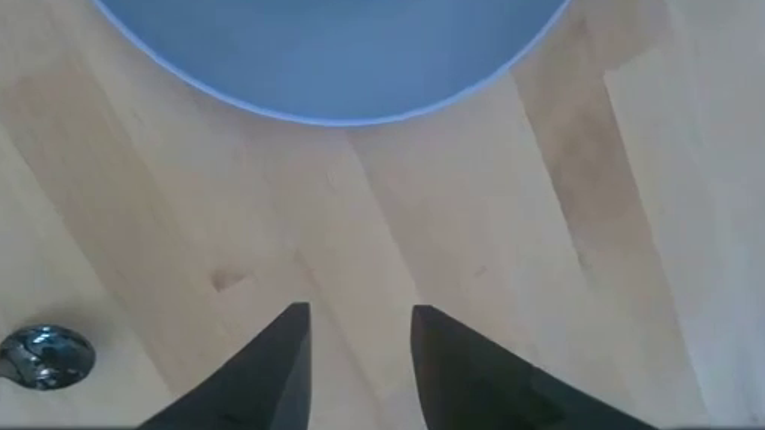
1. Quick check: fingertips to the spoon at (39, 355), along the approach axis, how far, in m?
0.112m
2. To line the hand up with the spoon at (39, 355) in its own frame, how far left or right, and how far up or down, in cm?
Left 15.2cm / down 7.8cm
